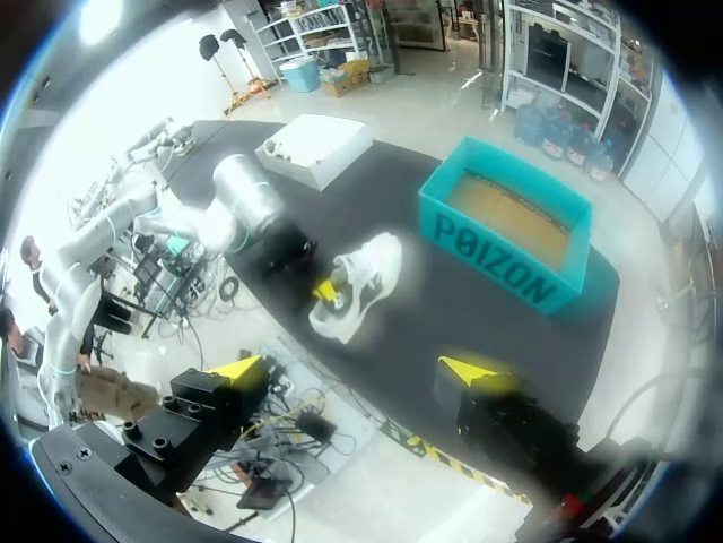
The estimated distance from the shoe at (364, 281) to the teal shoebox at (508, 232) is 42 cm.
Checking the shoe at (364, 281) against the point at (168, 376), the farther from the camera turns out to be the point at (168, 376).
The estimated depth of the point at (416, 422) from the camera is 43 cm.
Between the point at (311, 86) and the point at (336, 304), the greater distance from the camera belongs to the point at (311, 86).
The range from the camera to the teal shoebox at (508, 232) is 53 cm.
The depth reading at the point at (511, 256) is 40 cm.
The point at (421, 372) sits 47 cm from the camera.
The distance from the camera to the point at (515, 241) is 52 cm.
